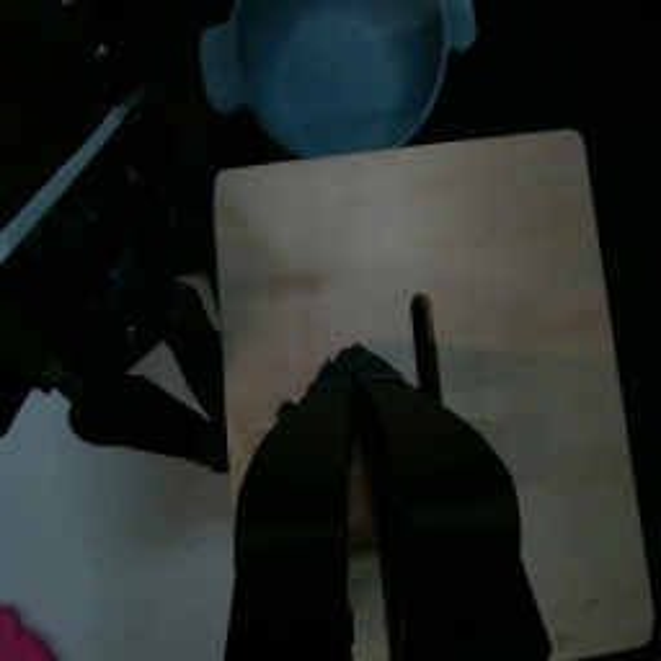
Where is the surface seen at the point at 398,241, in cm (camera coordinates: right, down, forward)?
(2.3, -2.2, 13.1)

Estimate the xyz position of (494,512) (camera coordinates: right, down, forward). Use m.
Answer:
(0.030, 0.024, 0.072)

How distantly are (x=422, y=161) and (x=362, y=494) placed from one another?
8.2cm

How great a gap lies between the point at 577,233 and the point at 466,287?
0.041 m

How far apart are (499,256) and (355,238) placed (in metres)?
0.047

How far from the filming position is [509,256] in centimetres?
13.2

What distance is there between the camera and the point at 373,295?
5.09 inches

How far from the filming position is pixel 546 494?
0.126 metres

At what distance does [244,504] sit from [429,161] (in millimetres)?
102

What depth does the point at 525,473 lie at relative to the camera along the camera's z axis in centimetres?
12.6

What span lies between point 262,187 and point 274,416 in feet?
0.182

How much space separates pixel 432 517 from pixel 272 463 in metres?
0.032

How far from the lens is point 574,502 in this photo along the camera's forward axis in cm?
12.6

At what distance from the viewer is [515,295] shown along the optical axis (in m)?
0.131

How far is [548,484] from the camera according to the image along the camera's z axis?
0.126 meters

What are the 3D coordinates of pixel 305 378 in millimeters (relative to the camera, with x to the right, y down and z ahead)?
(-7, 11, 126)

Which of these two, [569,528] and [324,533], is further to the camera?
[569,528]

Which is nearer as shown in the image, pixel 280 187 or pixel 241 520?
pixel 241 520

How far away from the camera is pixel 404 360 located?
0.128 metres

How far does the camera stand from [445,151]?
0.134 meters

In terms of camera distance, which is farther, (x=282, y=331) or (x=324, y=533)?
(x=282, y=331)
